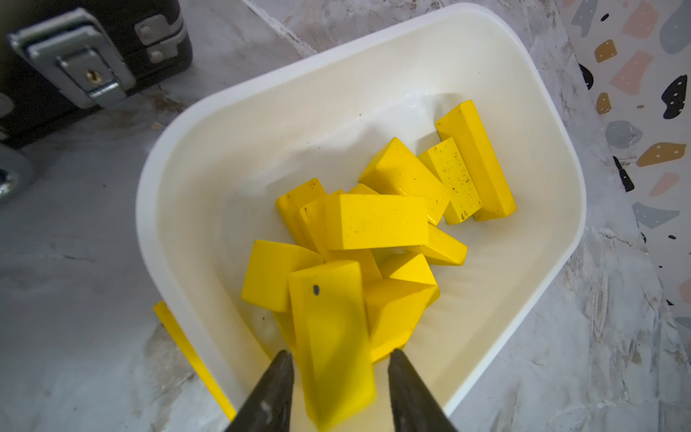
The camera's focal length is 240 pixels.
What's the front-to-back distance from point x=185, y=142 to the white bin at x=232, y=157, relative to the camera? [inches]
1.5 inches

Find the distance between the yellow building blocks at x=376, y=220 and point x=89, y=195. [inches]
6.0 inches

Estimate depth: point x=560, y=162. [inches]
6.8 inches

Does the yellow bar at x=331, y=337 appear deeper in the image than the yellow building blocks at x=376, y=220? (Y/N)
N

In this picture, how far from the camera is point x=231, y=97? [inches]
3.7 inches

Estimate the camera's range to point x=317, y=135. [inches]
6.7 inches

